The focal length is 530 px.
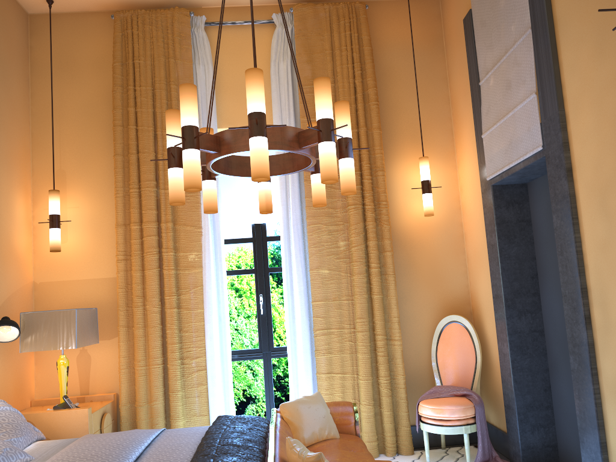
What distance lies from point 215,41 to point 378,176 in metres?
2.01

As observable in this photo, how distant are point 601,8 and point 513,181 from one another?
1548mm

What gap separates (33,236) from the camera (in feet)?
15.6

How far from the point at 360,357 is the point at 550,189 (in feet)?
6.92

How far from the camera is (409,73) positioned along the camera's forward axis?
5.10 m

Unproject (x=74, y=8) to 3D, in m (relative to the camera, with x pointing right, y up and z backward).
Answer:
(-2.16, 2.16, -4.94)

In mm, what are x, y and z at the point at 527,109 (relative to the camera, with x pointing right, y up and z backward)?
(1435, 867, -3491)

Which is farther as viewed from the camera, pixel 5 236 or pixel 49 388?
pixel 49 388

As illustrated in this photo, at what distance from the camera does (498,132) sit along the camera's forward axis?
3.94 metres

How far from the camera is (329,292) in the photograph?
4695 mm

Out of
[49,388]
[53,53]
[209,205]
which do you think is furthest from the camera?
[53,53]

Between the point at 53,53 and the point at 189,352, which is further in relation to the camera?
the point at 53,53

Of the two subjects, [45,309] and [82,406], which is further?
[45,309]

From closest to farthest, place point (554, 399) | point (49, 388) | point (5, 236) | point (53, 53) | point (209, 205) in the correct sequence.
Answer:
point (209, 205)
point (554, 399)
point (5, 236)
point (49, 388)
point (53, 53)

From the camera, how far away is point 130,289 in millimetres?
4606

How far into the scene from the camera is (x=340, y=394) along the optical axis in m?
4.60

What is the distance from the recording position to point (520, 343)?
4.06 metres

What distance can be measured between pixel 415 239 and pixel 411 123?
110 cm

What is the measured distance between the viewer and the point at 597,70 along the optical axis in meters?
2.82

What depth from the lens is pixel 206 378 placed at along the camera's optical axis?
180 inches

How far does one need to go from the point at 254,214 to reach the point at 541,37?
2838 mm

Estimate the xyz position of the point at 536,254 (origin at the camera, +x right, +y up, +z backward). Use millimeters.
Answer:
(1766, -97, -4125)

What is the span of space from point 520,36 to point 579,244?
58.4 inches
